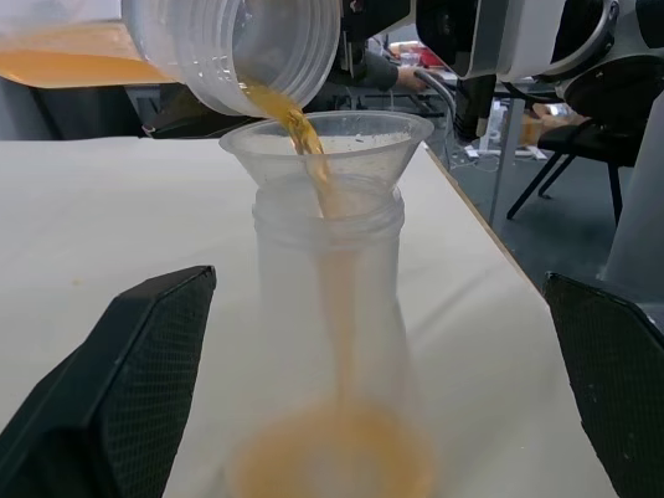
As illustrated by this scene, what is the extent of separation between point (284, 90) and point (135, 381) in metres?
0.107

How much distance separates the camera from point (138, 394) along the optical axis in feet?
0.215

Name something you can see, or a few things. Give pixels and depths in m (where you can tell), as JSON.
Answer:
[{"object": "thin stream", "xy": [304, 134]}, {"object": "clear funnel", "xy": [328, 143]}, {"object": "shallow orange pool", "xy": [333, 484], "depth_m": 0.196}]

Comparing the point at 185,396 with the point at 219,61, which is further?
the point at 219,61

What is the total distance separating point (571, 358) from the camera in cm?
9.0

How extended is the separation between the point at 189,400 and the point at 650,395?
2.86 inches

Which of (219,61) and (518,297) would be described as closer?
(219,61)

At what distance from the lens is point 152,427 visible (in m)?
0.069

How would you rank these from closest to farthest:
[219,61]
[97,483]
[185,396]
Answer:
[97,483] < [185,396] < [219,61]

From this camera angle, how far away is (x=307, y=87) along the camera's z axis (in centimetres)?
15.0

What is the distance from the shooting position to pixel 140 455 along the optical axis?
6.6 centimetres

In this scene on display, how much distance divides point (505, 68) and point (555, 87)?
17.1 cm

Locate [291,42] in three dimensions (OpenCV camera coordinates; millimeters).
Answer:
(-12, -61, 145)

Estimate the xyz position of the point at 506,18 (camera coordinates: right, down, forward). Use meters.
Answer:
(0.052, -0.069, 0.145)

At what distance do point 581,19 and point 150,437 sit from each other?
28.2 cm

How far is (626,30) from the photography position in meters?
0.270

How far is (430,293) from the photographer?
33.1 centimetres

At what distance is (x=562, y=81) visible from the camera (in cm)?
28.7
